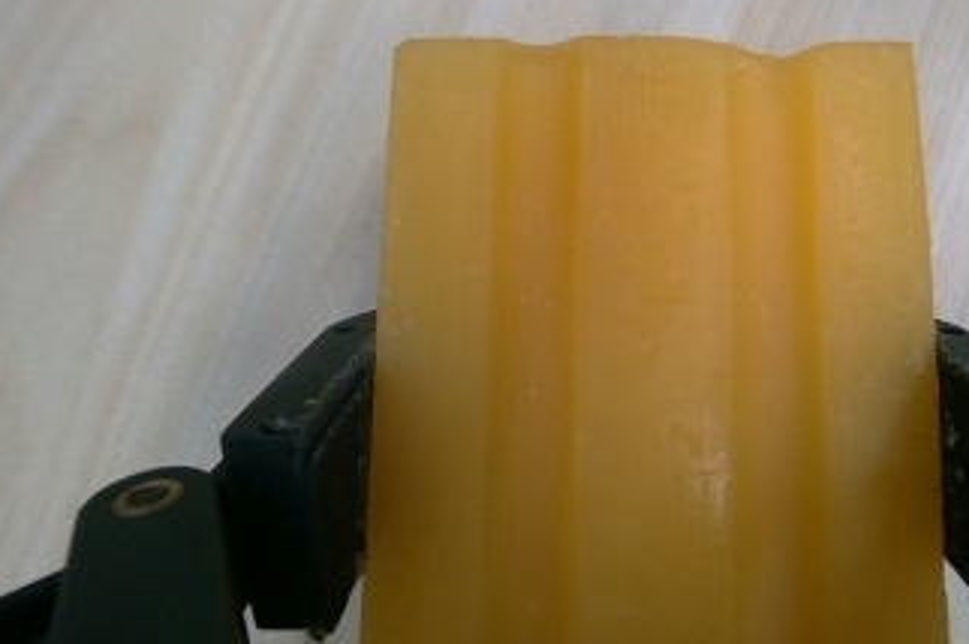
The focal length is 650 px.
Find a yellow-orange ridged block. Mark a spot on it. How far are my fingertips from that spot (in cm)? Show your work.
Where the fingertips would meet: pixel (640, 344), depth ≈ 11.2 cm
Yellow-orange ridged block: pixel (651, 365), depth ≈ 7.8 cm
Ahead = object depth − fingertip depth = 7.8 − 11.2 = -3.4 cm
Right of the fingertips ≈ -0.2 cm
Down from the fingertips ≈ 0.0 cm
Straight-line distance = √(ahead² + right² + down²) = √((-3.4)² + (-0.2)² + 0.0²) = 3.4 cm
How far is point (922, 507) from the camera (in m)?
0.078
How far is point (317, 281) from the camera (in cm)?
12.3
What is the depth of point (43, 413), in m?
0.123
